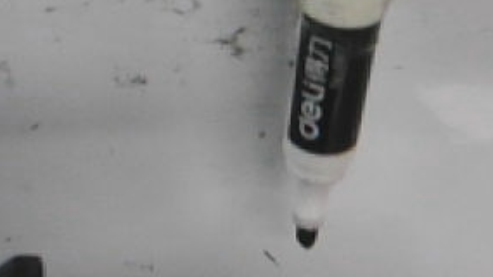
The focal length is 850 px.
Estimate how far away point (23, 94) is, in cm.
18.6
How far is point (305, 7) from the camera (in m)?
0.145
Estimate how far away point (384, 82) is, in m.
0.185
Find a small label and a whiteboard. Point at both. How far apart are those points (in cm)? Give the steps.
Small label: at (332, 54), depth: about 14.7 cm
Whiteboard: at (21, 14), depth: about 17.4 cm
Offset in the image plane: about 6.4 cm
Depth offset = 17.4 - 14.7 = 2.7 cm
Total distance = sqrt(offset in the image plane^2 + depth offset^2) = sqrt(6.4^2 + 2.7^2) = 6.9 cm
